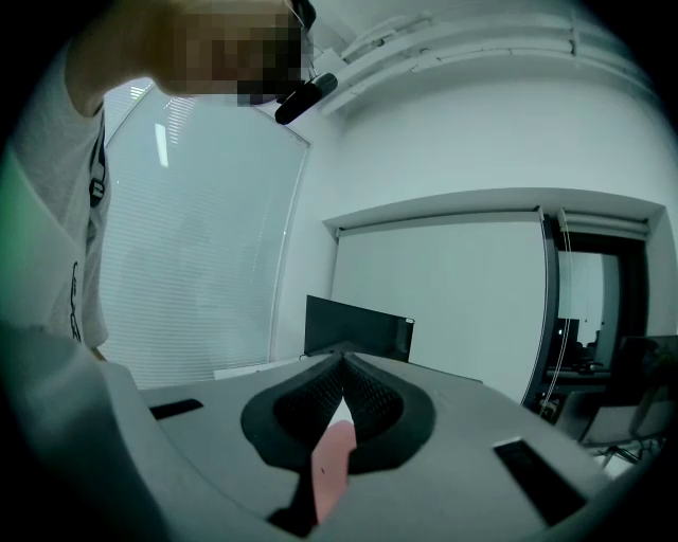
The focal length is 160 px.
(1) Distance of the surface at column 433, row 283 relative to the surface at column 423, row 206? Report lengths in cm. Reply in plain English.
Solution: The distance of the surface at column 423, row 206 from the surface at column 433, row 283 is about 43.4 centimeters.
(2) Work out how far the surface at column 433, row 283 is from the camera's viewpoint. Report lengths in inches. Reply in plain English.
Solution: Seen from the camera, the surface at column 433, row 283 lies at a depth of 31.2 inches.
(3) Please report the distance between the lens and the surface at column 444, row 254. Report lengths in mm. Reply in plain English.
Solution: The surface at column 444, row 254 appears at a camera distance of 774 millimeters.
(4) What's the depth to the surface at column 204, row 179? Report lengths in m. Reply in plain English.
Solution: Along the camera's viewing axis, the surface at column 204, row 179 is 0.658 meters out.
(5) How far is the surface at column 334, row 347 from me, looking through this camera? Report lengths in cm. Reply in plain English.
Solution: The surface at column 334, row 347 lies at roughly 74.6 centimeters from the camera.
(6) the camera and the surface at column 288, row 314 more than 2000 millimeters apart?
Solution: no
